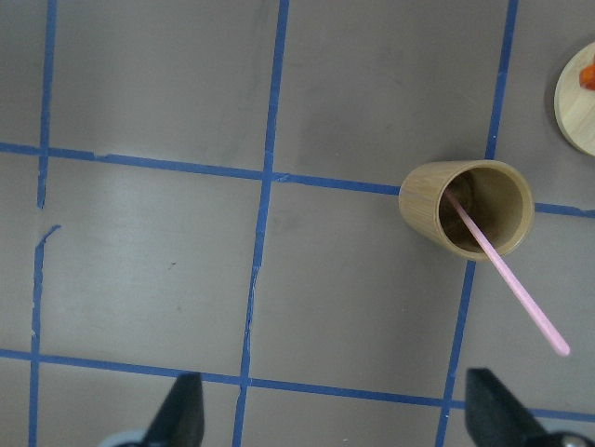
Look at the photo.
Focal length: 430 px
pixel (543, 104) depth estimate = 465 mm
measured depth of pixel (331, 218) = 482 mm
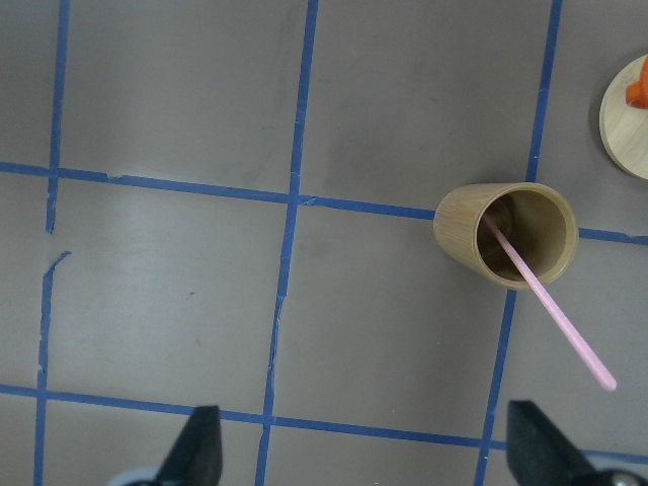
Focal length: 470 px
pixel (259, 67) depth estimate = 470 mm
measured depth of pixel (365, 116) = 475 mm
